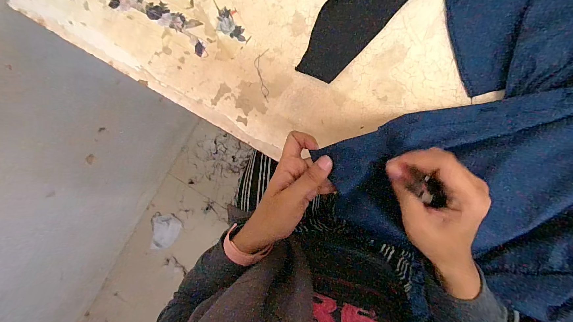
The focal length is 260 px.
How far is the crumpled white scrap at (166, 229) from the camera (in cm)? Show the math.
Edge pixels: (157, 212), (157, 249)
Actual size ~ 17.0 cm
Size in the image = 249 - 212 = 37 px
Distance from the camera = focal length * actual size / size in the image = 260 * 17.0 / 37 = 119.5 cm
